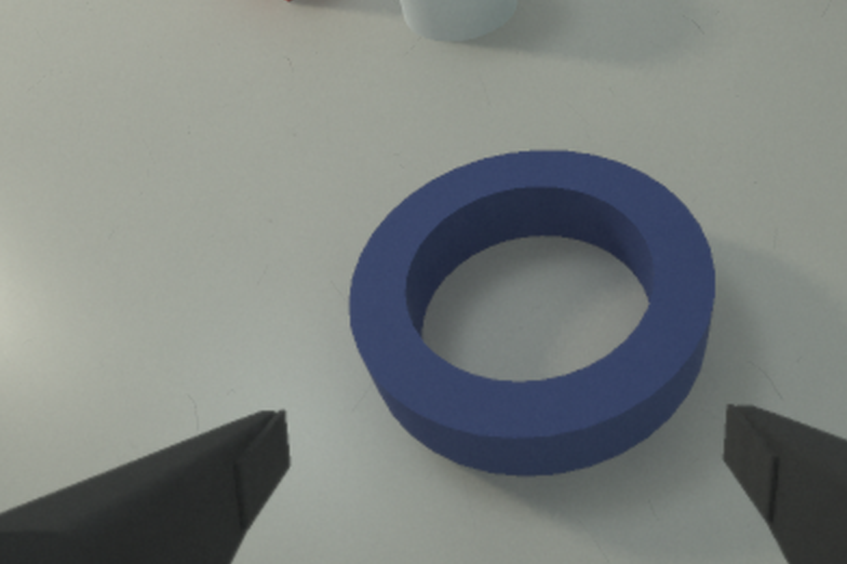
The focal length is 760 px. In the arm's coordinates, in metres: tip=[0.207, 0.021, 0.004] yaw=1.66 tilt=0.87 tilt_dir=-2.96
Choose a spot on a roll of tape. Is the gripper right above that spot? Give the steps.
Roll of tape: at (549, 409)
Going straight down, the gripper lands at: (534, 534)
Offset right in the picture ≈ 0.007 m
Offset up in the picture ≈ 0.025 m
Picture right, in the arm's axes = (cos(yaw), sin(yaw)) = (cos(1.66), sin(1.66)) = (-0.089, 0.996)
Picture up, in the arm's axes = (-sin(yaw), cos(yaw)) = (-0.996, -0.089)
Move = offset right × picture right + offset up × picture up = 0.007 × (-0.089, 0.996) + 0.025 × (-0.996, -0.089) = (-0.026, 0.005) m
Target = tip + move = (0.207, 0.021) + (-0.026, 0.005) = (0.181, 0.026) m
Length of the move = √((-0.026)² + 0.005²) = 0.026 m
Lined up (within 0.02 m)? 0.026 ≥ 0.02, so no
